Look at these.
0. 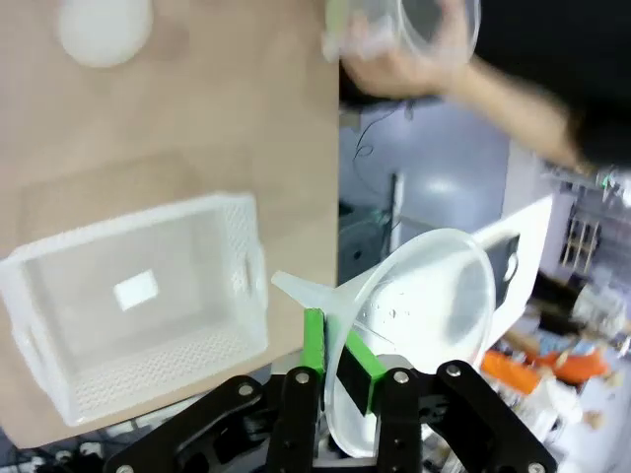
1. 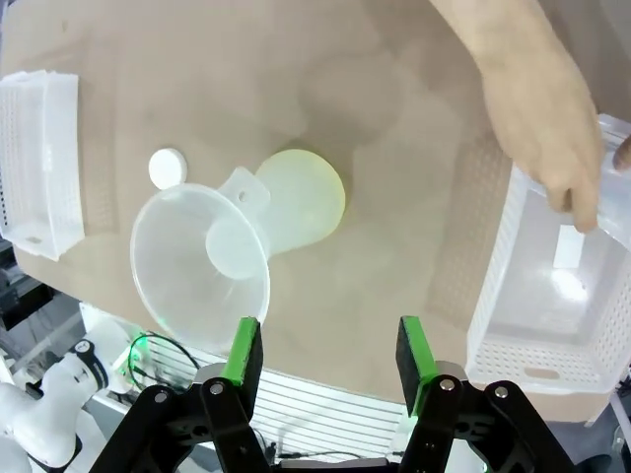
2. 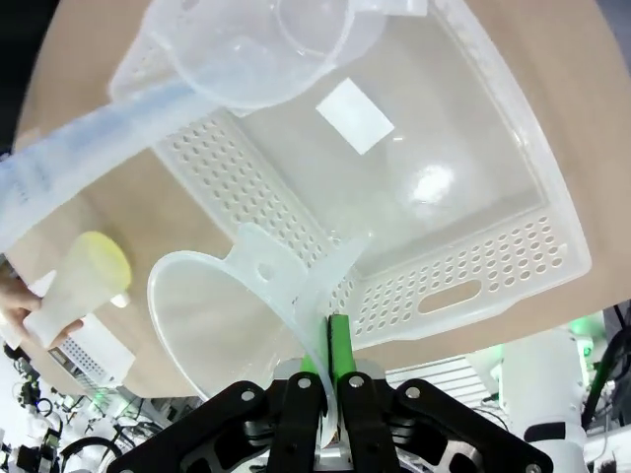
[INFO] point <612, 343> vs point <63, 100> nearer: point <63, 100>
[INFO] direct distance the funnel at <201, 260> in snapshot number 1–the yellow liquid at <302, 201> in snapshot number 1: 16 centimeters
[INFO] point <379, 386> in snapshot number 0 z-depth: 11 centimeters
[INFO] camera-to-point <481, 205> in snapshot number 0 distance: 281 centimeters
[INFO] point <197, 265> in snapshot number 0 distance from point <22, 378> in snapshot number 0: 29 centimeters
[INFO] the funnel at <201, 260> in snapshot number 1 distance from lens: 25 centimeters
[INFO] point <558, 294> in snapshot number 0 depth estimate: 290 centimeters
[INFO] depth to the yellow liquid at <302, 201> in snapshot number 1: 38 centimeters
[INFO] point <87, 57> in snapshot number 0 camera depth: 29 centimeters
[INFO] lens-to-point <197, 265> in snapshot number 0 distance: 45 centimeters
